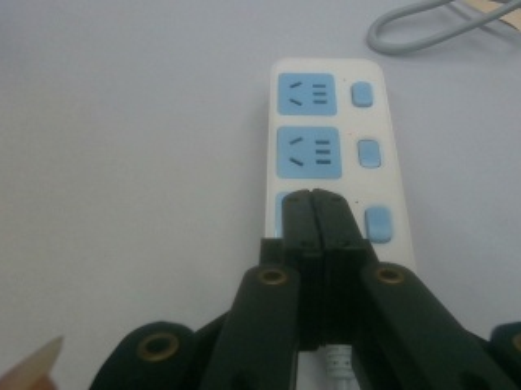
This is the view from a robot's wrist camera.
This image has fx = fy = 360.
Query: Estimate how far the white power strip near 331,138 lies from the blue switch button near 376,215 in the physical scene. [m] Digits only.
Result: 0.050
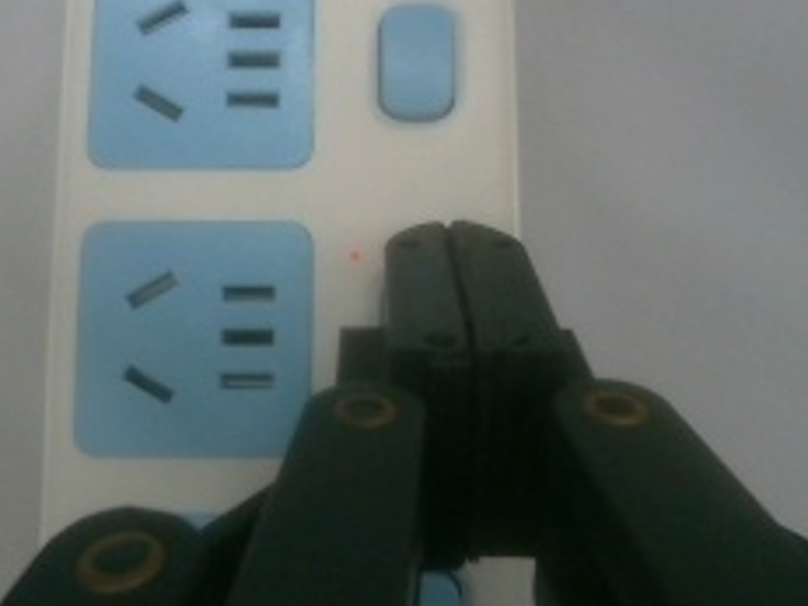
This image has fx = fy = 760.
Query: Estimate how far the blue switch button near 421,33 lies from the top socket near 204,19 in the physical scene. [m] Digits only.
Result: 0.034
